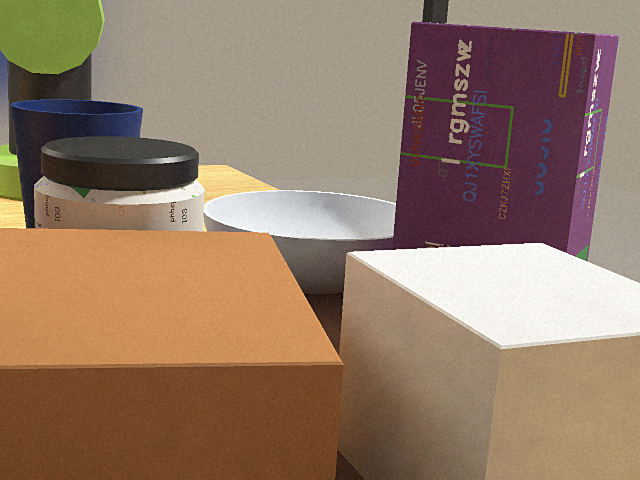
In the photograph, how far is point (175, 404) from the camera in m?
0.265

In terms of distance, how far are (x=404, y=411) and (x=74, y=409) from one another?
0.374 ft

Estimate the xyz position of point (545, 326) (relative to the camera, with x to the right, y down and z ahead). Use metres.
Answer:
(0.069, 0.027, 0.280)

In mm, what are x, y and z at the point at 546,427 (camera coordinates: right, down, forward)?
(68, 56, 274)

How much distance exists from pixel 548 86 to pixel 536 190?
0.052 m

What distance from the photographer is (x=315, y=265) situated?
1.743 feet

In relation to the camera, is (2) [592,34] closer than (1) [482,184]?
Yes

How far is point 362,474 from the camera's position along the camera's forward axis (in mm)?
348

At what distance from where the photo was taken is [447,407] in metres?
0.288

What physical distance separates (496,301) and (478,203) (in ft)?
0.587

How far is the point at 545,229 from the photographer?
1.513 feet

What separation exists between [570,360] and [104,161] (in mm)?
234

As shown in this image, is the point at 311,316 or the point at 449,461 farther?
the point at 311,316

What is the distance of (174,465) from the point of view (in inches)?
10.61

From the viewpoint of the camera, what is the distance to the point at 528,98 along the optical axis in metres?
0.453

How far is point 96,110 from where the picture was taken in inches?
22.35
